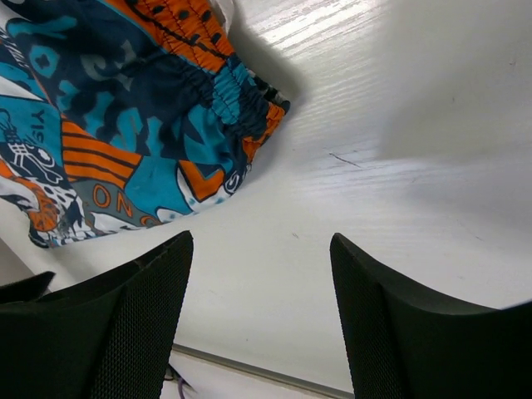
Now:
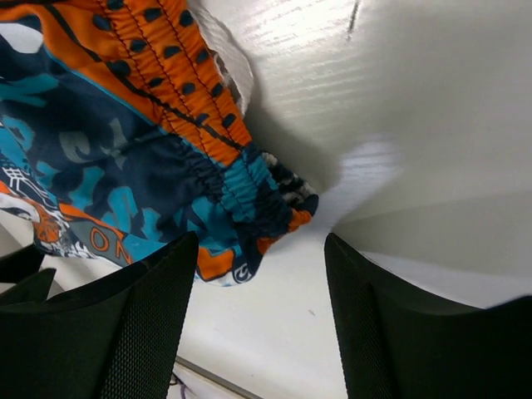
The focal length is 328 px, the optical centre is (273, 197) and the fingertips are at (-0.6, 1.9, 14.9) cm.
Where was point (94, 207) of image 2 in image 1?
[105, 128]
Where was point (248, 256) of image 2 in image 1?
[236, 158]
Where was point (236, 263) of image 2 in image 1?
[226, 177]
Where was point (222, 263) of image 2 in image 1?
[214, 183]
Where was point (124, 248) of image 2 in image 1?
[125, 199]
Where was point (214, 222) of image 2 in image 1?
[206, 128]
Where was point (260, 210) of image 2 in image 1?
[243, 105]
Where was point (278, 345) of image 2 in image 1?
[270, 288]
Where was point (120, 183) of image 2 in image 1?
[127, 105]
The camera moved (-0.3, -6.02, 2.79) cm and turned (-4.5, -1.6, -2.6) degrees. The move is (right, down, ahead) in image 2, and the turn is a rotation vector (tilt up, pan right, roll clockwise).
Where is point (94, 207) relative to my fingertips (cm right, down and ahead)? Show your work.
Same point in image 1: (105, 128)
Lens distortion: small
Without the rotation = (105, 128) rotated by (4.5, 1.6, 2.6) degrees = (117, 94)
Parallax in y = 94 - 207 = -113 px
Pixels from centre = 94 - 197 = -103 px
Depth = (focal length * move down - pixels from centre * move ahead) / parallax = (328 * (-6.02) - (-103) * 2.79) / (-113) = (-1974.56 - (-287.37)) / (-113) = -1687.19 / (-113) = 14.9 cm
Right of the camera = (x - centre x) * depth / focal length = (94 - 273) * 14.9 / 328 = -8.1 cm
Down from the camera = (y - centre y) * depth / focal length = (207 - 197) * 14.9 / 328 = 0.5 cm
Offset = (right, down, depth) - fingertips = (-8.1, 0.5, 14.9) - (-0.6, 1.9, 14.9) = (-7.5, -1.4, 0.0) cm
If I closed now, would that point be between the fingertips? no
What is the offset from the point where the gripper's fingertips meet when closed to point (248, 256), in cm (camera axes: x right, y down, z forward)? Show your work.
Same point in image 1: (236, 158)
Lens distortion: small
Without the rotation = (236, 158) rotated by (4.5, 1.6, 2.6) degrees = (247, 130)
Parallax in y = 130 - 256 = -126 px
Pixels from centre = 130 - 197 = -67 px
Depth = (focal length * move down - pixels from centre * move ahead) / parallax = (328 * (-6.02) - (-67) * 2.79) / (-126) = (-1974.56 - (-186.93)) / (-126) = -1787.63 / (-126) = 14.2 cm
Right of the camera = (x - centre x) * depth / focal length = (248 - 273) * 14.2 / 328 = -1.1 cm
Down from the camera = (y - centre y) * depth / focal length = (256 - 197) * 14.2 / 328 = 2.6 cm
Offset = (right, down, depth) - fingertips = (-1.1, 2.6, 14.2) - (-0.6, 1.9, 14.9) = (-0.5, 0.7, -0.7) cm
If I closed now, would that point be between the fingertips? yes
